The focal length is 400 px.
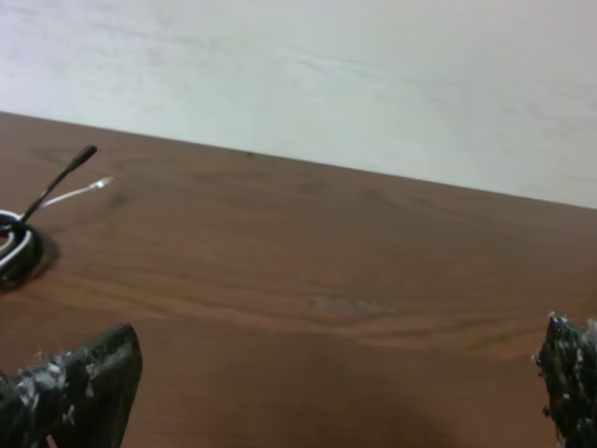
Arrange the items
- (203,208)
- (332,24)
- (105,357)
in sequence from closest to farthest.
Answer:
(105,357), (203,208), (332,24)

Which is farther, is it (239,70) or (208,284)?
(239,70)

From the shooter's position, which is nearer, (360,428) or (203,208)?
(360,428)

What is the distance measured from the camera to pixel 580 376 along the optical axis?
7.7 cm

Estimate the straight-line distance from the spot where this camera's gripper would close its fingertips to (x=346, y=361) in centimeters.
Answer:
22.6

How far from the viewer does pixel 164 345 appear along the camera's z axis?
301mm

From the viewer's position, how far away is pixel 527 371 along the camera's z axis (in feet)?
1.042

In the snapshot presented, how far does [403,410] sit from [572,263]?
34.1cm

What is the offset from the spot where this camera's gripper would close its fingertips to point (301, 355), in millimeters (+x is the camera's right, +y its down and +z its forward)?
(-5, 65, 213)

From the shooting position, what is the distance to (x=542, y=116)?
56.0cm

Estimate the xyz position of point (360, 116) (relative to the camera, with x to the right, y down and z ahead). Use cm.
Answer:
(9.0, -15.6, 57.9)

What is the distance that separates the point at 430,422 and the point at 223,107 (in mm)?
481

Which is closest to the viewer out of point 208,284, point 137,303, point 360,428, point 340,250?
point 360,428

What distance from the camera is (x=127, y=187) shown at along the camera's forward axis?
48.2 cm

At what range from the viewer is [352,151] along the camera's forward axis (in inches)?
23.93

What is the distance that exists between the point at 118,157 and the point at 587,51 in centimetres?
64.2

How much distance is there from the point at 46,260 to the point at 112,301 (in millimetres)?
79

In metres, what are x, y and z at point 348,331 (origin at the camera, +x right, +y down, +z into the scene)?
(0.042, 0.089, 0.334)

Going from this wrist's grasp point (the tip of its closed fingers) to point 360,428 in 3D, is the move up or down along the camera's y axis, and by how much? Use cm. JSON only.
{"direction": "down", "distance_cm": 10.0}

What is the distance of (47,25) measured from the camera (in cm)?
54.8

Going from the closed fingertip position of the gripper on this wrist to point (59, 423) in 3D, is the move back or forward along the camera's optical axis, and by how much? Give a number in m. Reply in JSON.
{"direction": "back", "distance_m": 0.022}

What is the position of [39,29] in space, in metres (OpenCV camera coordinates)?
(-0.337, -0.255, 0.551)

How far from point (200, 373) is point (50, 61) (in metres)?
0.509

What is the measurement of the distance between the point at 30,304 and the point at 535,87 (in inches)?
24.91

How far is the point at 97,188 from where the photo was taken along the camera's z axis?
470mm

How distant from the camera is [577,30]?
0.500 m

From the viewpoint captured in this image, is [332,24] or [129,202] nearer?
[129,202]
